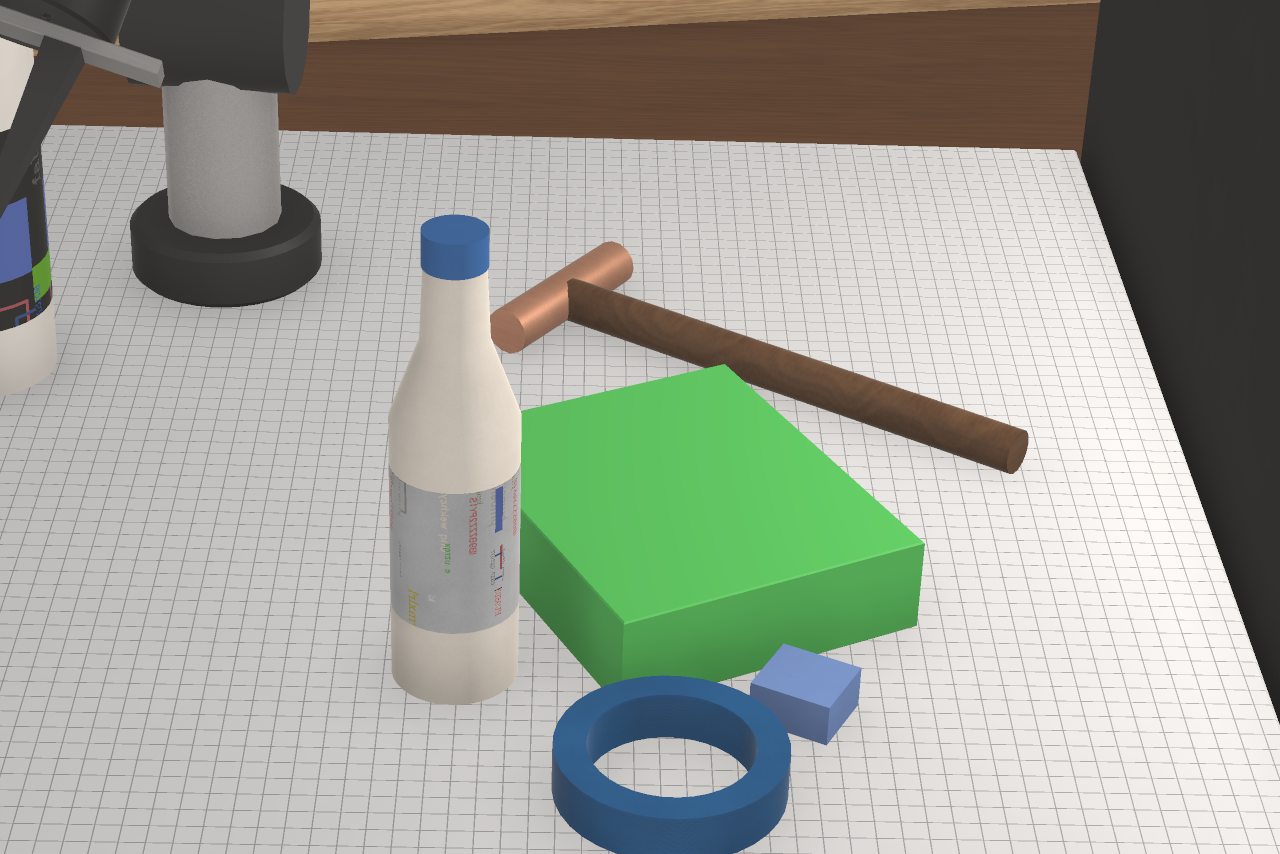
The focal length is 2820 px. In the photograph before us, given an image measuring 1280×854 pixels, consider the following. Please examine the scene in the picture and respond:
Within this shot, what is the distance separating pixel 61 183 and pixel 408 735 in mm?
630

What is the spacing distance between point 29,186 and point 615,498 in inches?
14.81

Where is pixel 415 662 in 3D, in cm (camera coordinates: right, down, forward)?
(-10.4, 10.9, 130.5)

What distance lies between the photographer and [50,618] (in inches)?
53.57

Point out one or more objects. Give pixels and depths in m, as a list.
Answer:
- bottle [454, 485]: 1.250 m
- block [808, 692]: 1.292 m

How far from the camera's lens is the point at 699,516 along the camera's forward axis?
53.85 inches

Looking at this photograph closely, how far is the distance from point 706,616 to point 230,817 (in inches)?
9.38

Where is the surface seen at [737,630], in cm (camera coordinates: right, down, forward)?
(4.6, 9.6, 132.2)

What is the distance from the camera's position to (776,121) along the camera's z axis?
3577 mm

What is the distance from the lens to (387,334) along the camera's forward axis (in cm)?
162.1

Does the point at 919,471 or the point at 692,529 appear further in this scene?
the point at 919,471

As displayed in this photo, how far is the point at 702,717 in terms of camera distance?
128.5cm

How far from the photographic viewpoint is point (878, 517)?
137.2 centimetres

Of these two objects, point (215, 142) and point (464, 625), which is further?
point (215, 142)

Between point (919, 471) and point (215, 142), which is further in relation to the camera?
point (215, 142)

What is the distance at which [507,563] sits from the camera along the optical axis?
4.222 feet

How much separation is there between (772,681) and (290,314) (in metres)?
0.468

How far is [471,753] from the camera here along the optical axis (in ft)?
4.194
